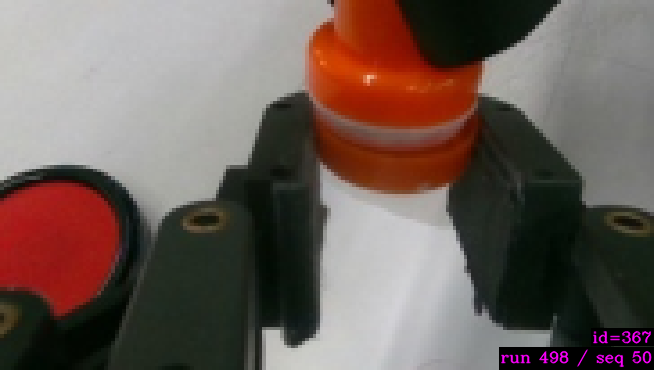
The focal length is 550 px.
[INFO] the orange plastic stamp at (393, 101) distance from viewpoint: 3.5 inches
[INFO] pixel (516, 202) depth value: 3.2 inches
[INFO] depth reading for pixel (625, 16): 8.8 inches
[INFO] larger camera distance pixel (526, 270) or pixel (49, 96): Pixel (49, 96)
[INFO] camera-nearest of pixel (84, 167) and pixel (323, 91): Pixel (323, 91)
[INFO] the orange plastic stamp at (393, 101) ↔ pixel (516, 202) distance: 1.0 inches
